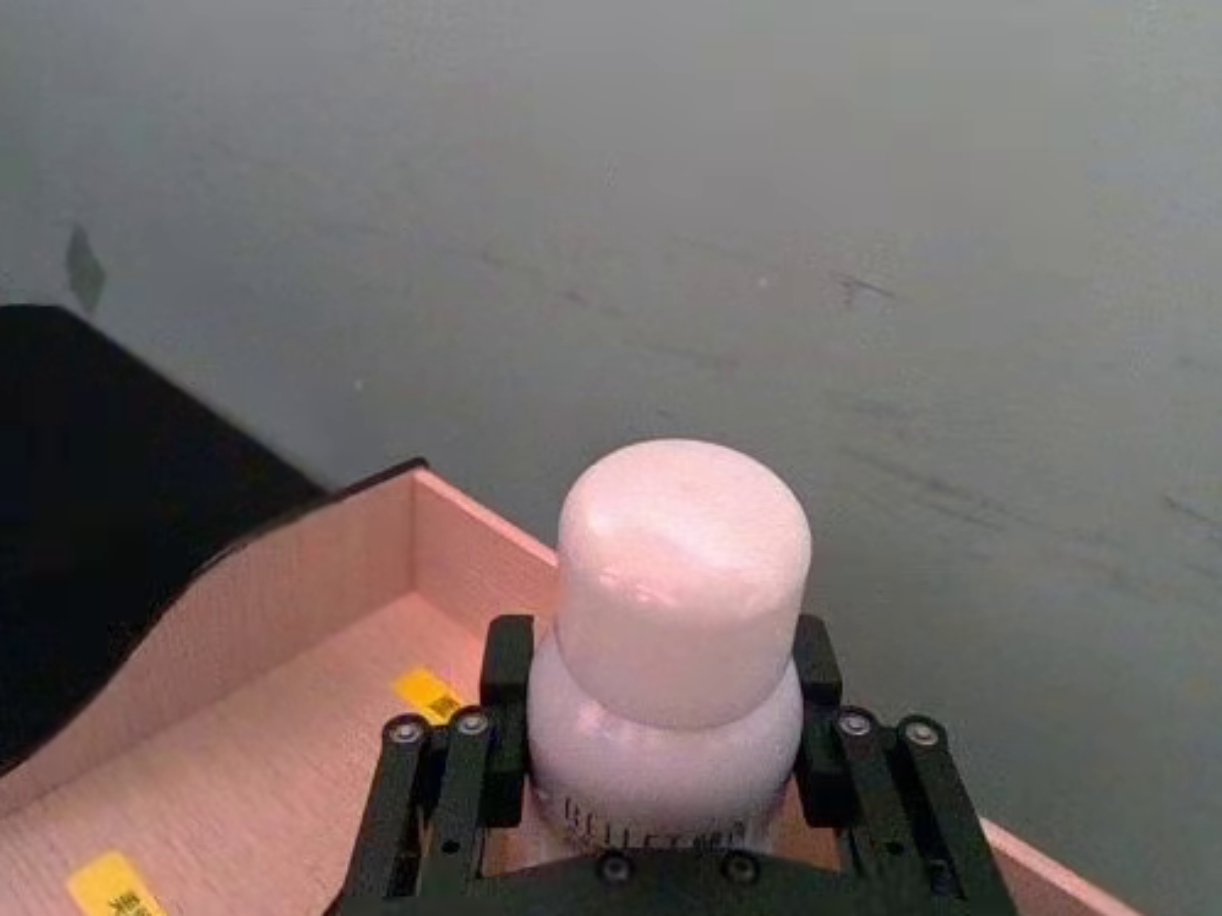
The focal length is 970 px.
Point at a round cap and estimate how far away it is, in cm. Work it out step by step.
Location: (684, 544)
Endpoints: (679, 726), (687, 442)
Apparent span = √((687 − 679)² + (726 − 442)²) = 284 px
Actual span ≈ 3.8 cm
Distance = focal length × actual span / apparent span = 970 × 3.8 / 284 = 13.0 cm
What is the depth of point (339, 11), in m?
0.445
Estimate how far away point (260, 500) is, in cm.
56.0
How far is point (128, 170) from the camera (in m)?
0.633
